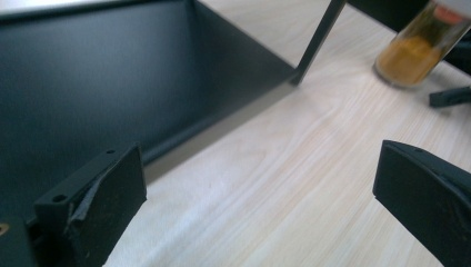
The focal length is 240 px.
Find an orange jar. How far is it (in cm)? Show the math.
Pixel: (414, 52)
Opposite edges: (409, 23), (444, 56)
Apparent span = √((444 − 409)² + (56 − 23)²) = 48 px
Actual span ≈ 5.2 cm
Depth = focal length × actual span / apparent span = 240 × 5.2 / 48 = 26.0 cm
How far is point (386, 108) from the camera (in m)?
0.266
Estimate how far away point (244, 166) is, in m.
0.184
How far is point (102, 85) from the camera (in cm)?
19.1
